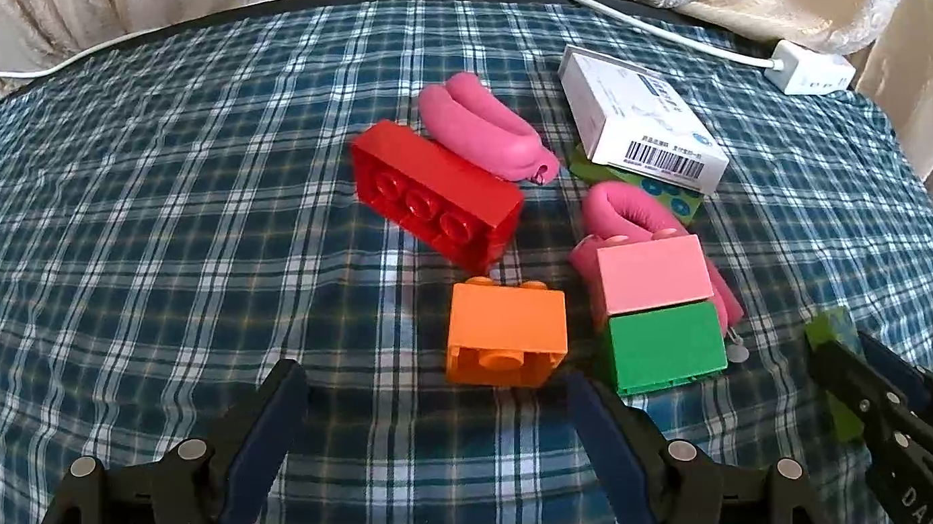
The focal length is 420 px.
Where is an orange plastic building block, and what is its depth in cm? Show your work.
Location: (506, 336)
Edge pixels: (449, 329), (567, 338)
Span in pixels = √((567 − 449)² + (338 − 329)²) = 118 px
Real span ≈ 3.1 cm
Distance from the camera = focal length × real span / span in pixels = 420 × 3.1 / 118 = 11.0 cm
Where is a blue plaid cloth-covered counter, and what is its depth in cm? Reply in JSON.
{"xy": [131, 215], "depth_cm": 16.9}
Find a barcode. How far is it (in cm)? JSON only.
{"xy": [639, 118], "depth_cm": 14.6}
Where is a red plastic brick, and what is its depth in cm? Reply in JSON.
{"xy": [434, 205], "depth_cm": 13.8}
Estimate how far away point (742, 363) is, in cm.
12.5
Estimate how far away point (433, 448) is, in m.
0.114
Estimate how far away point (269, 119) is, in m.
0.206
